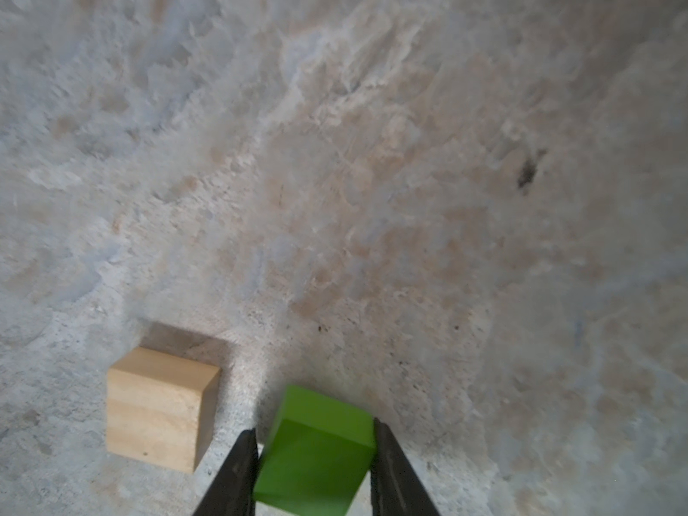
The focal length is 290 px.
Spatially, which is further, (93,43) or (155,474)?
(155,474)

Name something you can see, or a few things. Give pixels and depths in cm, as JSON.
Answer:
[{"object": "green cube", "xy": [316, 450], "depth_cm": 7.8}, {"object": "lone tan cube", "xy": [159, 409], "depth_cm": 8.0}]

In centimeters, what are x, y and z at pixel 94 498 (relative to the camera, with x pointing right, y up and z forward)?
(-10.1, -9.1, 10.1)

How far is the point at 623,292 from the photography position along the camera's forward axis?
92mm

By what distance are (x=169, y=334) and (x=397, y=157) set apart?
0.090m

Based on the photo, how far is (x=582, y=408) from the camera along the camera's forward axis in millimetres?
97

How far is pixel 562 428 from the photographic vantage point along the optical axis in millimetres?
98

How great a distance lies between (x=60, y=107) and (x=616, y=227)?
0.163 m

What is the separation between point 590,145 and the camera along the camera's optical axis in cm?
8.6

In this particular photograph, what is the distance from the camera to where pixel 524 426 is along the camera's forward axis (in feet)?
0.320

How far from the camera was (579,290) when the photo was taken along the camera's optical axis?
0.300 feet

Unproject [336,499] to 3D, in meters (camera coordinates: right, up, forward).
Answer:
(-0.002, -0.066, 0.080)

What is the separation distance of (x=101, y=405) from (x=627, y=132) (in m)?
0.181

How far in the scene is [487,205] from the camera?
0.287 feet

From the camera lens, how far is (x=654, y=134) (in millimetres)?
86

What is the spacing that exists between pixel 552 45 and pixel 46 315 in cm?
17.0
